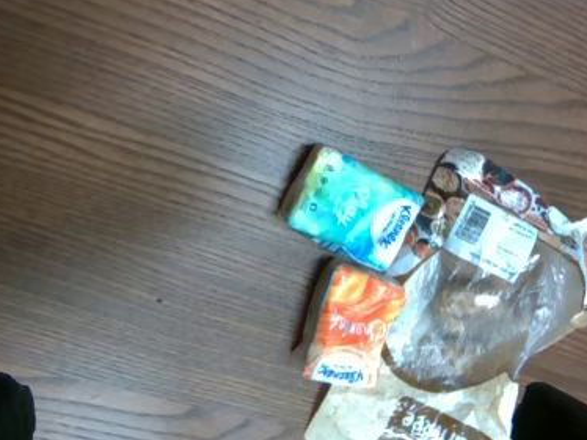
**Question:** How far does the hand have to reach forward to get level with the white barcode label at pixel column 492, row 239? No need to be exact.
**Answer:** 22 centimetres or so.

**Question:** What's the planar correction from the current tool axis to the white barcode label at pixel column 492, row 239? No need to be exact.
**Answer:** It's 14 centimetres to the right and 8 centimetres down in the gripper's frame.

